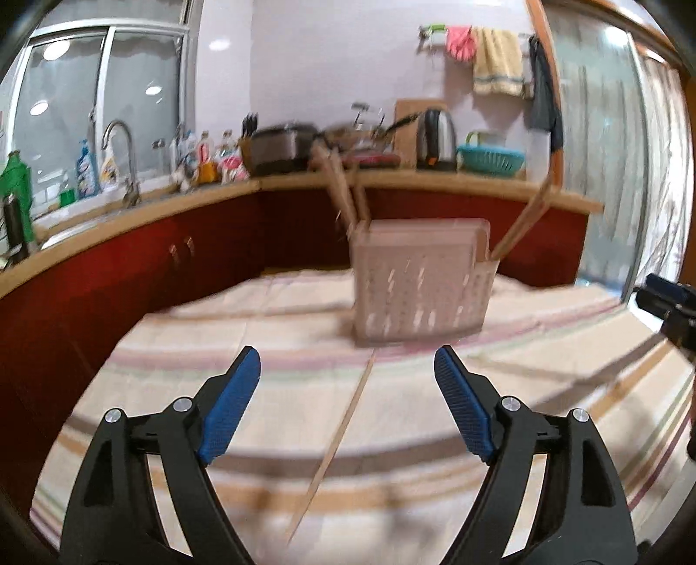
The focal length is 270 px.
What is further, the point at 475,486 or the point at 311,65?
the point at 311,65

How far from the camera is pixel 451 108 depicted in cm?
98.9

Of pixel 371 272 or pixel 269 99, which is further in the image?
pixel 269 99

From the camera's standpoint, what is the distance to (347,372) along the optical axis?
29.5 cm

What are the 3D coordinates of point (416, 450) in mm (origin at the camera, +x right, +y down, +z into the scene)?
(59, 150, 196)

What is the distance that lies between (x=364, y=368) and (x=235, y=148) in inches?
47.87

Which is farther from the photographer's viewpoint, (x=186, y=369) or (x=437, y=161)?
(x=437, y=161)

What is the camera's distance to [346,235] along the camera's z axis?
2.793ft

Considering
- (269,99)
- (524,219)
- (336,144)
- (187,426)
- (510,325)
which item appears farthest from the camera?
(269,99)

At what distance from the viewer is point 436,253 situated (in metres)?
0.274

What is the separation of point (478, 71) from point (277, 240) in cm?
114.9

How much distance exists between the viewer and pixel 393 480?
0.171 metres

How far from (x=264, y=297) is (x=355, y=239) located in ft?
0.939

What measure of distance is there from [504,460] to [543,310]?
0.438 m

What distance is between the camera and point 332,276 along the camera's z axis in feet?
1.875

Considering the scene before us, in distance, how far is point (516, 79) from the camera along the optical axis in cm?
73.3

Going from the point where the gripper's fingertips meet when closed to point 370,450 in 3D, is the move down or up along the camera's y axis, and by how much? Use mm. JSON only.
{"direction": "down", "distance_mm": 114}

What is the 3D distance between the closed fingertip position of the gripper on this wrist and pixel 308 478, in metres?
0.140

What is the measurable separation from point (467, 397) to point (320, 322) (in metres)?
0.319

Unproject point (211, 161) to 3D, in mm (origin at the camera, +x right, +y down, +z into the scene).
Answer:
(-635, -553, 1038)

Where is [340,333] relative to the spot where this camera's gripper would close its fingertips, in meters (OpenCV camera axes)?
(-0.011, 0.038, 0.233)

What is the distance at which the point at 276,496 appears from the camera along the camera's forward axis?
158mm

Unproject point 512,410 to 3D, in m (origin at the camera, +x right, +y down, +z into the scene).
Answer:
(0.053, 0.042, 0.067)

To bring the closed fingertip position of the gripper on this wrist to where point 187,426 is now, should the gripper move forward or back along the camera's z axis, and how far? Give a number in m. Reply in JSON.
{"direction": "back", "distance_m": 0.068}

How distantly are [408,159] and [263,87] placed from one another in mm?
1072

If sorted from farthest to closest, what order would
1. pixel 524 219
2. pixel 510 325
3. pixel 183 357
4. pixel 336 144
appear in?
pixel 336 144 → pixel 510 325 → pixel 183 357 → pixel 524 219

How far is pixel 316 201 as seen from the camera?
847 mm
